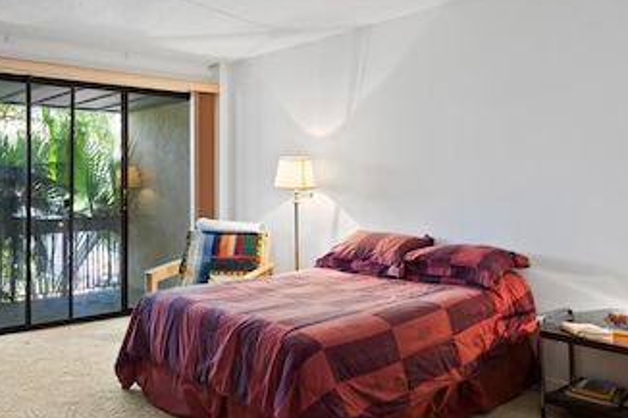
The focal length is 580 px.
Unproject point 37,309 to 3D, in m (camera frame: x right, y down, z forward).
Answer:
(-2.37, 0.87, 4.61)

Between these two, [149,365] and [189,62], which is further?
[189,62]

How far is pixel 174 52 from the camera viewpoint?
16.8 feet

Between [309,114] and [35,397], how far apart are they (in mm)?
3088

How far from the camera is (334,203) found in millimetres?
4827

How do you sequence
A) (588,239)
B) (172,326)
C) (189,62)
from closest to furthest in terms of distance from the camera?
1. (172,326)
2. (588,239)
3. (189,62)

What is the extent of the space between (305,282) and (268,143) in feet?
6.54

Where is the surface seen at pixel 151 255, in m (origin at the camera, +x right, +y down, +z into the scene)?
(-1.60, 0.45, 5.46)

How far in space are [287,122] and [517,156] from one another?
202 cm

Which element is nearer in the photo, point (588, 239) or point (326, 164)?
point (588, 239)

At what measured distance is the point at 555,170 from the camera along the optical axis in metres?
3.74

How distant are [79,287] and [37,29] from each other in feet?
7.37

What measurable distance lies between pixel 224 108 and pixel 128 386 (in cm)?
318

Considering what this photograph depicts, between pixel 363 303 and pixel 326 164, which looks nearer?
pixel 363 303

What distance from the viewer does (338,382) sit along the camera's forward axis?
2.47 m

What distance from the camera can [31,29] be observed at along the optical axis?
415cm

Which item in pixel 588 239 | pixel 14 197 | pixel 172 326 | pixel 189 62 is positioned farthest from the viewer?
pixel 189 62

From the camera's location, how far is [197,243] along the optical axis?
471cm

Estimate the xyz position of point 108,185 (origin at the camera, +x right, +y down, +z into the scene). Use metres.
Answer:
(-1.89, -0.21, 5.06)

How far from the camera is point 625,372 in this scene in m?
3.52

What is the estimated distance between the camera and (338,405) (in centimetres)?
241

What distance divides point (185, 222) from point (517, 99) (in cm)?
319

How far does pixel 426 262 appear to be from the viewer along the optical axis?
12.5ft
